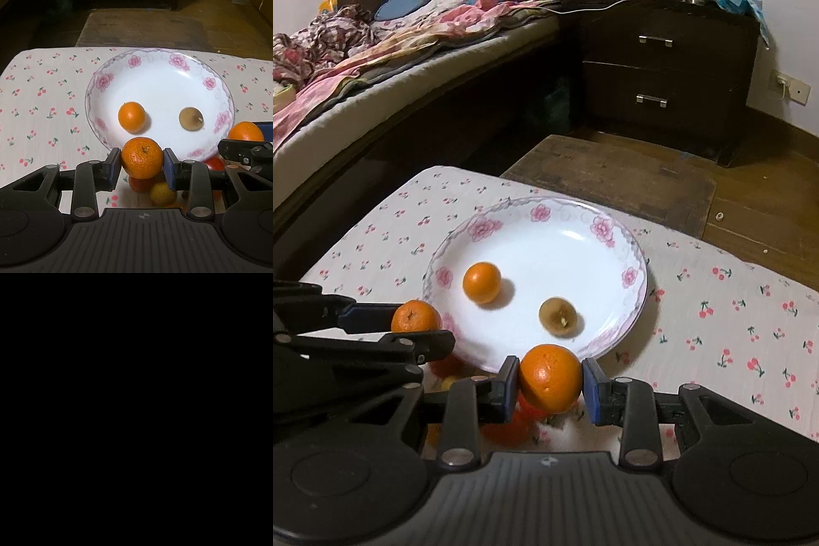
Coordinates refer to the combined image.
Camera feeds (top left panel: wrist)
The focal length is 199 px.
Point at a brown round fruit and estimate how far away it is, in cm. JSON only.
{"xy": [191, 119], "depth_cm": 22.9}
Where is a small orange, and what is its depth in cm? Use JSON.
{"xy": [132, 116], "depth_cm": 22.1}
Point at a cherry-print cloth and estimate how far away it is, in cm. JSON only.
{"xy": [24, 101], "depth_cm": 26.1}
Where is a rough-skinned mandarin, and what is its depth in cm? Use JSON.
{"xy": [142, 158], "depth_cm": 13.7}
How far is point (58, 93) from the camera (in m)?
0.274
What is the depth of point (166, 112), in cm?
26.0
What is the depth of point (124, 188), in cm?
20.4
